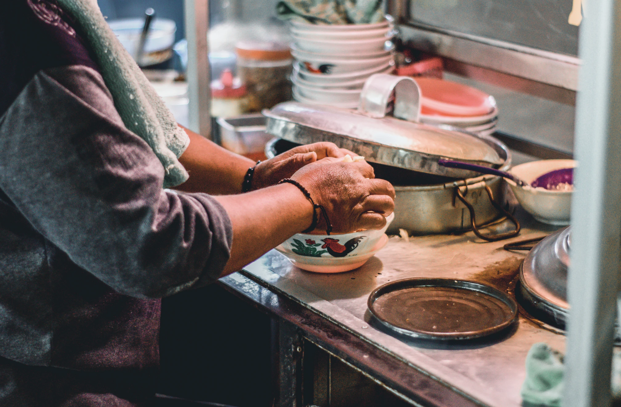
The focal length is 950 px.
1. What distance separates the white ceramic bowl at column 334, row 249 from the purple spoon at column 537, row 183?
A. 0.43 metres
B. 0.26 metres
A. 0.43 metres
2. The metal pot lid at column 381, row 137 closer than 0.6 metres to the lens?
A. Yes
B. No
B. No
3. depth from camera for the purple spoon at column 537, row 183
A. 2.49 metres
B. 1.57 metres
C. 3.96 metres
B. 1.57 metres
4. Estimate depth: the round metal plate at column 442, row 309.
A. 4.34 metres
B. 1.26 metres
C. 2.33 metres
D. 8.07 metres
B. 1.26 metres
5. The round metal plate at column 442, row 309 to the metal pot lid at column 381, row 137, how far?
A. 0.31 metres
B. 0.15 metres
A. 0.31 metres
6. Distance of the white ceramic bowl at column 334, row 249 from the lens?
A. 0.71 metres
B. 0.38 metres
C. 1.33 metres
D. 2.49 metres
C. 1.33 metres
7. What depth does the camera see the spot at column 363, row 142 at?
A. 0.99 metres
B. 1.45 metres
B. 1.45 metres
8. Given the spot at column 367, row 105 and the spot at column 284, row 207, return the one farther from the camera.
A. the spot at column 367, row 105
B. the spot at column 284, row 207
A. the spot at column 367, row 105
